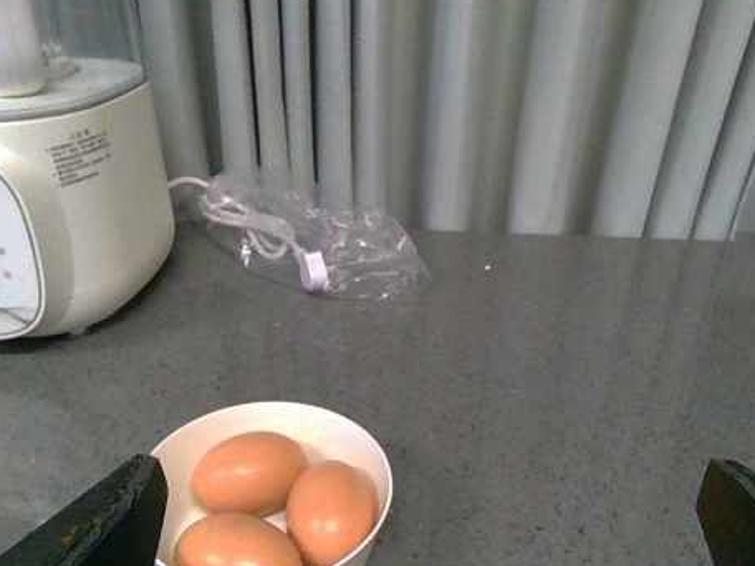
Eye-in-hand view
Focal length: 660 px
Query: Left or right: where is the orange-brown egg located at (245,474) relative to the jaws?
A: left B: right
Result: A
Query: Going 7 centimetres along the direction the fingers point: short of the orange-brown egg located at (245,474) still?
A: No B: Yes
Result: B
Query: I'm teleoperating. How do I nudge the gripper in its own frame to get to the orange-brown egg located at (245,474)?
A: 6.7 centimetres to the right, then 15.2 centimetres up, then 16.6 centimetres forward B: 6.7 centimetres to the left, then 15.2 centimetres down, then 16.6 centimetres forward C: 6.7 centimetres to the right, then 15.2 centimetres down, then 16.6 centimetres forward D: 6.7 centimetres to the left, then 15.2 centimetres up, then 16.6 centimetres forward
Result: B
